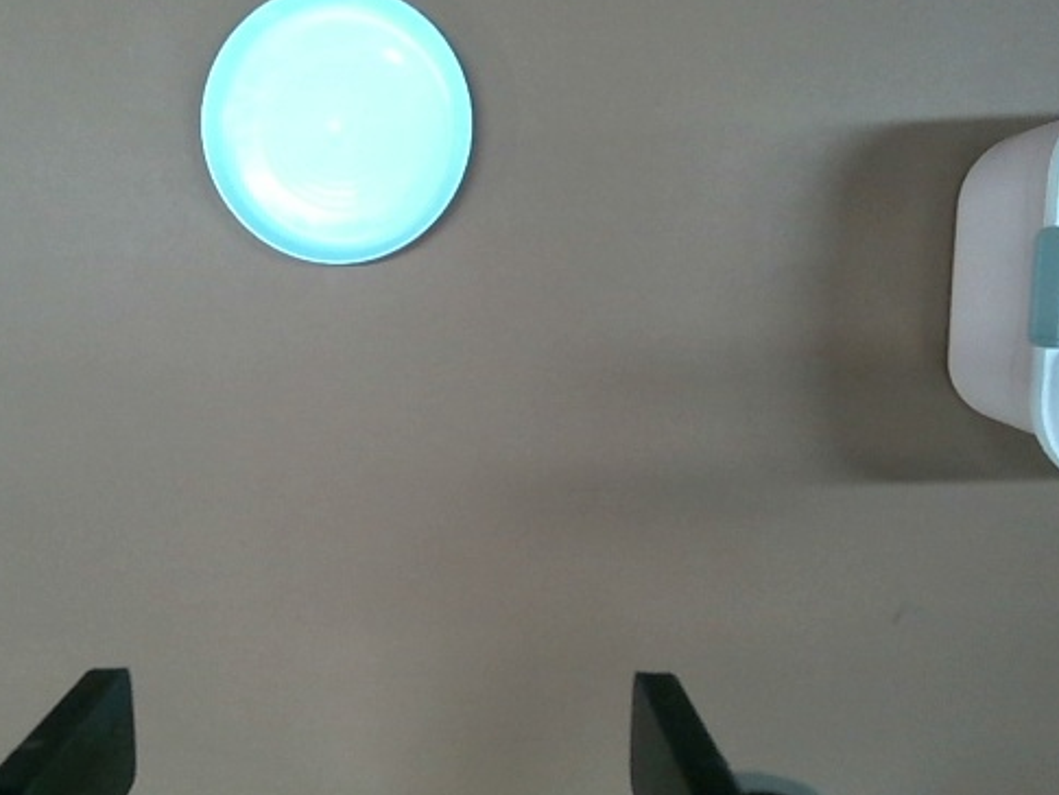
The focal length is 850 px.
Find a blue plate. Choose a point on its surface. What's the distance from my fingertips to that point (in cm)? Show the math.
Where the fingertips would meet: pixel (381, 720), depth ≈ 16.4 cm
Blue plate: pixel (337, 101), depth ≈ 58.5 cm
Forward = object depth - fingertip depth = 58.5 - 16.4 = 42.1 cm
Right of the fingertips ≈ -5.7 cm
Down from the fingertips ≈ -26.9 cm
Total distance = √(forward² + right² + down²) = √(42.1² + (-5.7)² + (-26.9)²) = 50.3 cm
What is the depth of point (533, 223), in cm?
59.9
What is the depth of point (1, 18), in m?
0.59
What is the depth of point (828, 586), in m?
0.64
